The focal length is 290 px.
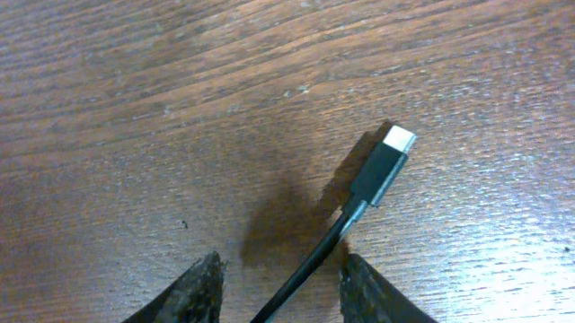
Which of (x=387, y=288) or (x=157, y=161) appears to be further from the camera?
(x=157, y=161)

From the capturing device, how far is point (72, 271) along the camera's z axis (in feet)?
0.409

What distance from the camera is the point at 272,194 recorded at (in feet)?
0.350

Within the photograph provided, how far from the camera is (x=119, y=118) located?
0.386 feet

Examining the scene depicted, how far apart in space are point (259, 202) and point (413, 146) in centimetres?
5.7

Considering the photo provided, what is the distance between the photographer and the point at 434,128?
96 mm

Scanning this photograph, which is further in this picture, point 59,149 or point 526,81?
point 59,149

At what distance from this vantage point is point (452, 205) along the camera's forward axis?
0.096 metres

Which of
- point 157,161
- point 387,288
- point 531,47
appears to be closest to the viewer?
point 387,288

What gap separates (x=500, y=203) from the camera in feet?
0.305

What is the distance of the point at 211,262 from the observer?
8.5cm

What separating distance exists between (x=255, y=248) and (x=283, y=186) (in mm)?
26

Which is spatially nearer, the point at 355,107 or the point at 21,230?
the point at 355,107

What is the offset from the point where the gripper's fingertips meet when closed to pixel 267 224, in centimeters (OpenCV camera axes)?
(-0.6, -1.1, 1.3)

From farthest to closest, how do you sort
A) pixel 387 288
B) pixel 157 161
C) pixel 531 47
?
pixel 157 161 > pixel 531 47 > pixel 387 288

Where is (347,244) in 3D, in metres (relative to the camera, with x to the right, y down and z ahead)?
(0.022, 0.030, 0.102)

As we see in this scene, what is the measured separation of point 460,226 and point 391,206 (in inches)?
0.90

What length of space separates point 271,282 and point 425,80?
0.292ft

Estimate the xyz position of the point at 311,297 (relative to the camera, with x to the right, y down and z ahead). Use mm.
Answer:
(10, 50, 106)

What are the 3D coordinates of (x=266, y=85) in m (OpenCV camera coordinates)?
(-0.007, -0.027, 0.106)

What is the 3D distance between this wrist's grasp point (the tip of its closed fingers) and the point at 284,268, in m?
0.013

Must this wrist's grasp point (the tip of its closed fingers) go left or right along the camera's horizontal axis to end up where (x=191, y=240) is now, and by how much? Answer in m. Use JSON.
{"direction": "left", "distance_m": 0.036}

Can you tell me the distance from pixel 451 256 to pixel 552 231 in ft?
0.101

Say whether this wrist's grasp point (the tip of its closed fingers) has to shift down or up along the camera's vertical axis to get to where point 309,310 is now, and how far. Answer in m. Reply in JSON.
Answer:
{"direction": "down", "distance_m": 0.020}

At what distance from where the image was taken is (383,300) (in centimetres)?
6.4

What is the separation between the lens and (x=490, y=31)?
0.302 feet

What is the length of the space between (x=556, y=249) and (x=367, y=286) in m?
0.068
